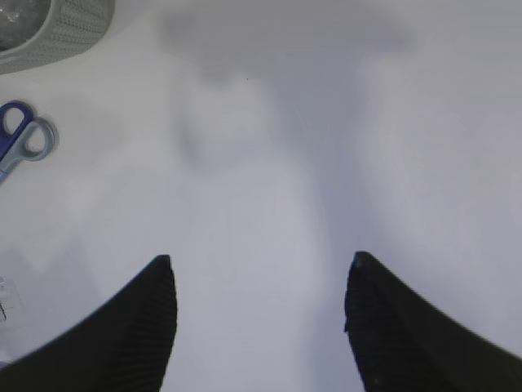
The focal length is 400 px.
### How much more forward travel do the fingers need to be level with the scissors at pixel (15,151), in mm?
Approx. 215 mm.

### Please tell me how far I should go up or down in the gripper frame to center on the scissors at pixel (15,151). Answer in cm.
The gripper should go 4.1 cm down.

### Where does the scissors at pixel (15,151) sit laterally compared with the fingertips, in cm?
Estimate: 19.5 cm to the left.

